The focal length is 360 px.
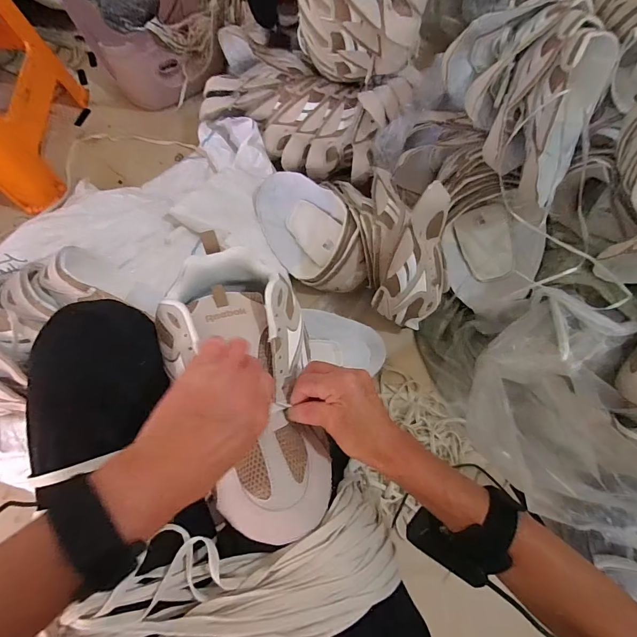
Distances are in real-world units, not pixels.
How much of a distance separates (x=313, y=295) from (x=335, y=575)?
0.533m

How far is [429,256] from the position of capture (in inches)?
24.51

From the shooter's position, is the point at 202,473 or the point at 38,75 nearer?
the point at 202,473

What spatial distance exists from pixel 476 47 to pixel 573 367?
1.844ft

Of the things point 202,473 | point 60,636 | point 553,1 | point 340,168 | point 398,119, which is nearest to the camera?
point 202,473

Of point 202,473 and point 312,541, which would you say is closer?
point 202,473

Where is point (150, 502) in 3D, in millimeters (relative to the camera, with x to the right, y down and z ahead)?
(-93, 101, 200)

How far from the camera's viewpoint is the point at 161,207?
746 millimetres

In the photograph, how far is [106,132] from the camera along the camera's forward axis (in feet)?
2.793

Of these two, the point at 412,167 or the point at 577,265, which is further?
the point at 412,167

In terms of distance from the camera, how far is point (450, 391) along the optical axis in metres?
0.700

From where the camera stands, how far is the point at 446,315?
2.406 ft

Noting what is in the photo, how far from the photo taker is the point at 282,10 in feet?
2.835

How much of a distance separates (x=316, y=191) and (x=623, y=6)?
553 mm

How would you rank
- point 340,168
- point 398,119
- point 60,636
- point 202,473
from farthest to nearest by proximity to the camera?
1. point 340,168
2. point 398,119
3. point 60,636
4. point 202,473

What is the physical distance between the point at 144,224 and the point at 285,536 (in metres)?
0.632

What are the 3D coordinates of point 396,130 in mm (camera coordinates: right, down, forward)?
(156, -376, 726)

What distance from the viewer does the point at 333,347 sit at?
0.708 metres

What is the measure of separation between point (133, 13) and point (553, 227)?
46.35 inches

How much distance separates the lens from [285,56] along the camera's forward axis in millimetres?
781

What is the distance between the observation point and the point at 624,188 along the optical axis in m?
0.579

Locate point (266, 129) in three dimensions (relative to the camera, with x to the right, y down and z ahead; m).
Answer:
(-0.112, -0.410, 0.786)

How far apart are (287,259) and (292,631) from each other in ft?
2.039
